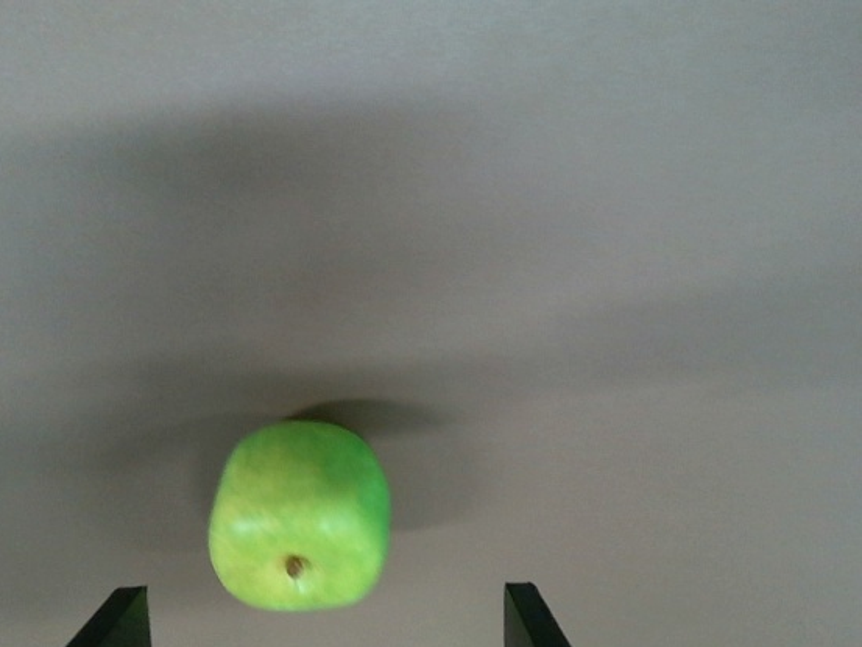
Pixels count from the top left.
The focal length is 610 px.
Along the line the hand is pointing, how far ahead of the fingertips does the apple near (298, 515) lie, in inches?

2.7in forward.

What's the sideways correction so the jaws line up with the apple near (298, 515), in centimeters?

1.5cm left, more or less.

